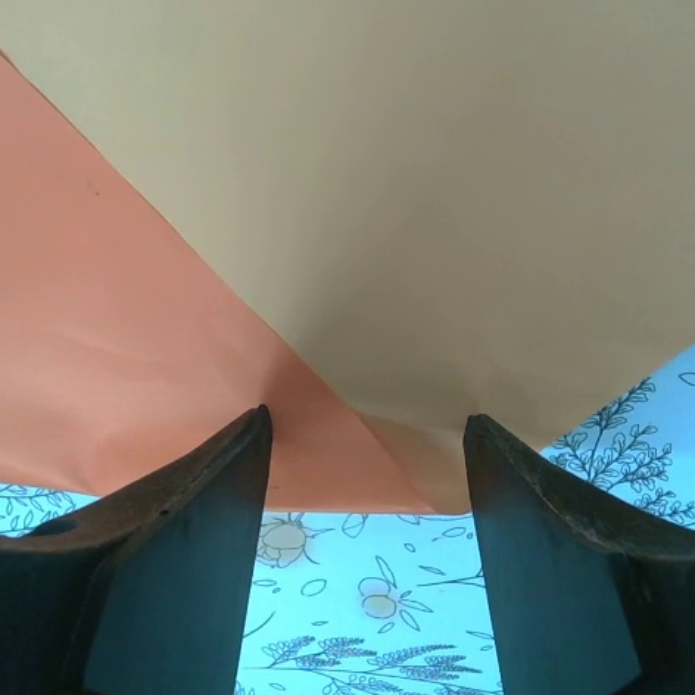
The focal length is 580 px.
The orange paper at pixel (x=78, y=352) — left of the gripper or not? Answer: yep
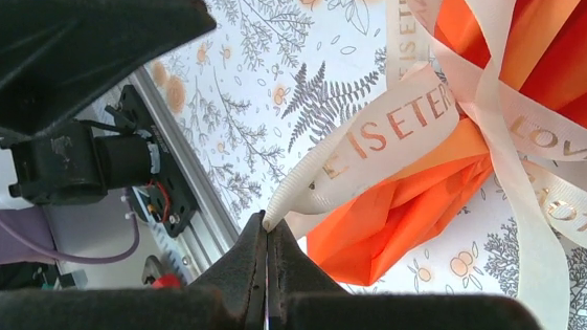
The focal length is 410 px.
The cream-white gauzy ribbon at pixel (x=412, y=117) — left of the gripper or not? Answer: nope
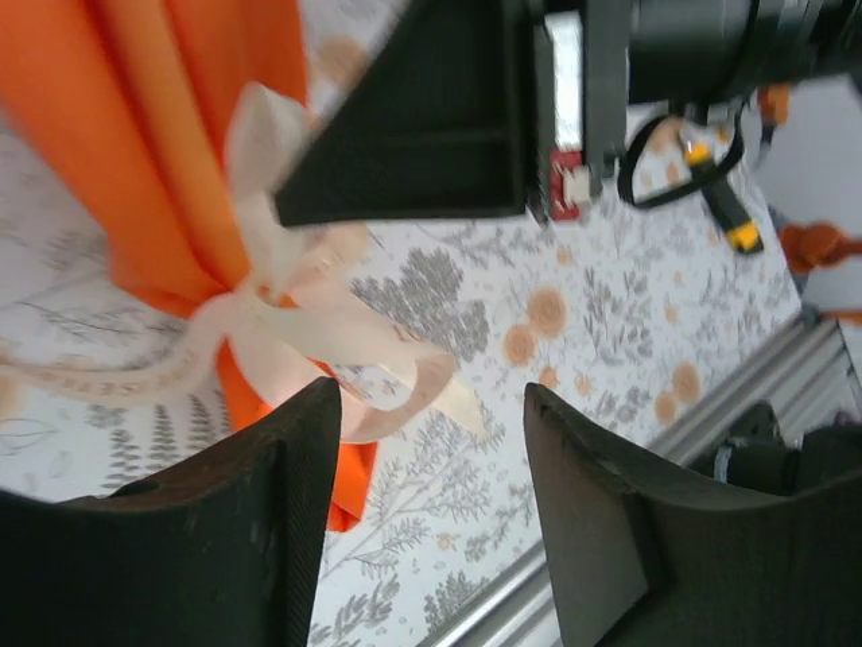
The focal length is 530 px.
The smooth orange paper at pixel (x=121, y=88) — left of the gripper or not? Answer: yep
